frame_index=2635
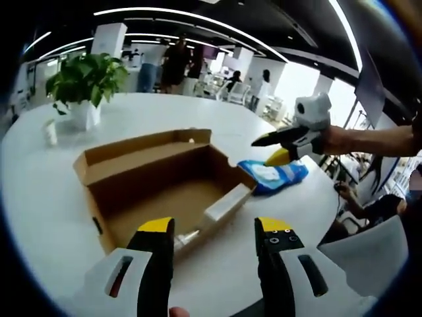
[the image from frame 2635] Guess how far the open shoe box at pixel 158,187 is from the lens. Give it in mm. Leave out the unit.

286

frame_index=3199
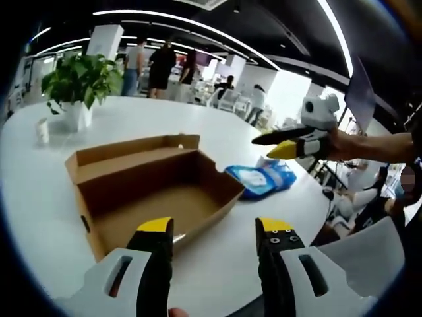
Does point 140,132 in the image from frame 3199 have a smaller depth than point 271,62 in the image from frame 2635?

yes

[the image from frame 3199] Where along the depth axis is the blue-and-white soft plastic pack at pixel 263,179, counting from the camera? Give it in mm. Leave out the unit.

439

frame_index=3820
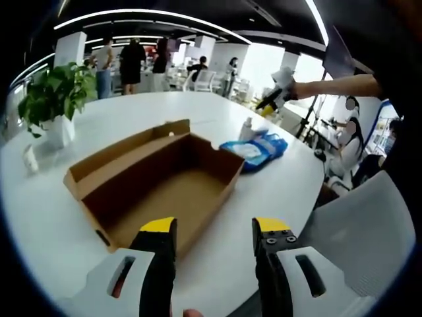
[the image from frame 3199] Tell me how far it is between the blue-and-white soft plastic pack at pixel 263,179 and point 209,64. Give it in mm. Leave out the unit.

3470

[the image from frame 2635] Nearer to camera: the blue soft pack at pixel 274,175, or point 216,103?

blue soft pack at pixel 274,175

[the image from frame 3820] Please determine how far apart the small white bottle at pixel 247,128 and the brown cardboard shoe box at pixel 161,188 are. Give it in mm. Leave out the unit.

359

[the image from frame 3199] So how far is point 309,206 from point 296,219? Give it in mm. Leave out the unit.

139

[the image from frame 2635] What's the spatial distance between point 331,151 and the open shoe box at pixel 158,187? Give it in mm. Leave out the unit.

395

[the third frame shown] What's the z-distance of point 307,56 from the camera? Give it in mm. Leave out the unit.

3097

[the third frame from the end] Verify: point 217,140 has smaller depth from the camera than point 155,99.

yes

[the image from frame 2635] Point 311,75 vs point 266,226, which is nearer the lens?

point 266,226

